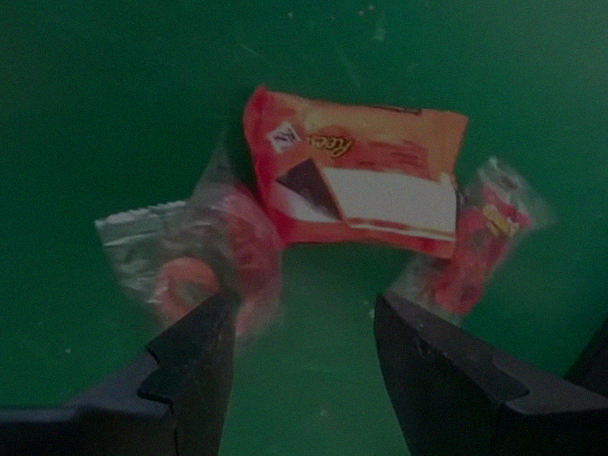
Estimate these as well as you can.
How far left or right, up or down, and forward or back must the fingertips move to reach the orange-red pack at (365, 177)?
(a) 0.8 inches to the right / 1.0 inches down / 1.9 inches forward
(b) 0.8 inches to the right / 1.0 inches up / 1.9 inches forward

b

